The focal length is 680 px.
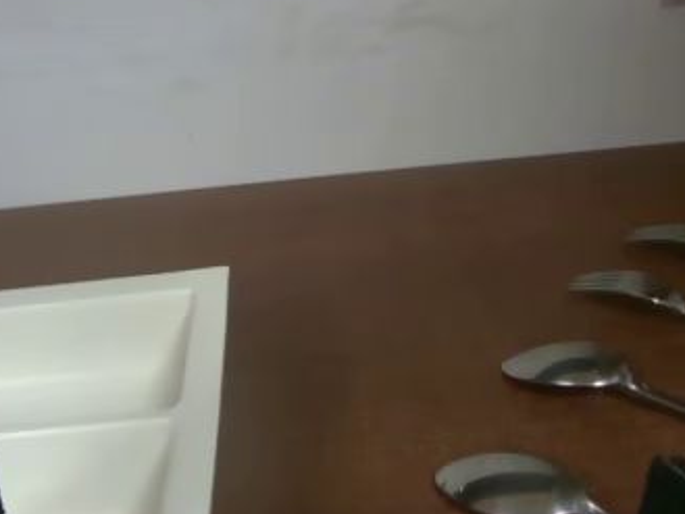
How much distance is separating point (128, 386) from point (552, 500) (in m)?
0.229

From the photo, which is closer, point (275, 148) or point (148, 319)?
point (148, 319)

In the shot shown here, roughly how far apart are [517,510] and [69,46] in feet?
1.585

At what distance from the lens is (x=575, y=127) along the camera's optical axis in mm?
633

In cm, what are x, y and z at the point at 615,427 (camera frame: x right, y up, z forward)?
(13.4, -8.4, 33.9)

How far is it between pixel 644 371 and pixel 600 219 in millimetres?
182

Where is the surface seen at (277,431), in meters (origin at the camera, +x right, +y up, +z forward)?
(-0.034, -0.090, 0.348)

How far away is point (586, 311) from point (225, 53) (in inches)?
13.81

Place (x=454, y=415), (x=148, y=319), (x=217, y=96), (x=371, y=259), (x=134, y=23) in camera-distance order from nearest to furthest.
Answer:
(x=454, y=415)
(x=148, y=319)
(x=371, y=259)
(x=134, y=23)
(x=217, y=96)

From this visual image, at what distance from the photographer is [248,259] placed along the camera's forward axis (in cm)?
50.1

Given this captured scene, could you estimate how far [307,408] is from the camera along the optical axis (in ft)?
1.184

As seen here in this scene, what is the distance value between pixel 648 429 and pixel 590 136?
14.57 inches

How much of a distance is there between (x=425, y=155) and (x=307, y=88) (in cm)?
12.7

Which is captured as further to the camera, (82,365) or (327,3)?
(327,3)

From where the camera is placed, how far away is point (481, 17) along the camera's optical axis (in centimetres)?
57.6

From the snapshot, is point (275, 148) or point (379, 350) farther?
point (275, 148)

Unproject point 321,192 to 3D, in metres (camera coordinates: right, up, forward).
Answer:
(-0.019, 0.057, 0.596)

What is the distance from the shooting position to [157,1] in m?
0.536

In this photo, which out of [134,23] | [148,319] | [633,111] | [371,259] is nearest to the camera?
[148,319]

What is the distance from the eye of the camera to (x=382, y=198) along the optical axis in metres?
0.577

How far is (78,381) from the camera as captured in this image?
0.381 meters

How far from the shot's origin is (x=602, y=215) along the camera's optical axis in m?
0.529

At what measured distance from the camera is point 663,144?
0.649 meters
